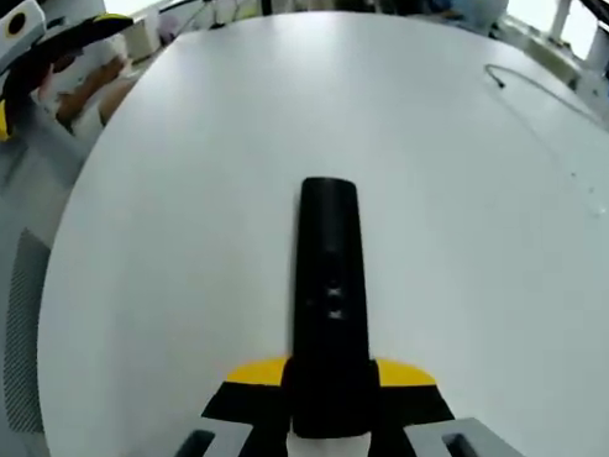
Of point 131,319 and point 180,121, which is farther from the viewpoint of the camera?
point 180,121

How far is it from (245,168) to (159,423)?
193 millimetres

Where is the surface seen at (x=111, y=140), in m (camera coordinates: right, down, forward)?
(-0.248, -0.112, 0.253)

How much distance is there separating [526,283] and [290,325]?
6.64 inches

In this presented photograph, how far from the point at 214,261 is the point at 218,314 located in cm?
3.5

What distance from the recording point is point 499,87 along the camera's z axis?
11.91 inches

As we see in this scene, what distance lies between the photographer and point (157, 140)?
0.783 ft

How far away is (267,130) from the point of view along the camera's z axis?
0.229 metres

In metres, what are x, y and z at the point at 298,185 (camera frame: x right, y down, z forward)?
(-0.005, -0.031, 0.190)

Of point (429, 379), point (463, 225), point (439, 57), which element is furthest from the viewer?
point (439, 57)

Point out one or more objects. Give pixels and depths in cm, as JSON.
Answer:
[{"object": "black remote control", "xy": [330, 285], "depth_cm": 12.6}, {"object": "white table", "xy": [486, 224], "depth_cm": 16.5}]

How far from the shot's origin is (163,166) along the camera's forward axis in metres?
0.214

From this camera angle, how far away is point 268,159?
8.14 inches

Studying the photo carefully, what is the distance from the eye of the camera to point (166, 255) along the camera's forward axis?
0.542 ft

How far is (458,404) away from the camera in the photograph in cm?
10.3

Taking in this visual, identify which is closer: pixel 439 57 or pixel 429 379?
pixel 429 379

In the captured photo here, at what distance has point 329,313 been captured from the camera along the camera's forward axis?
119 millimetres

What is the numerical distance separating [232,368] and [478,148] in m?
0.279
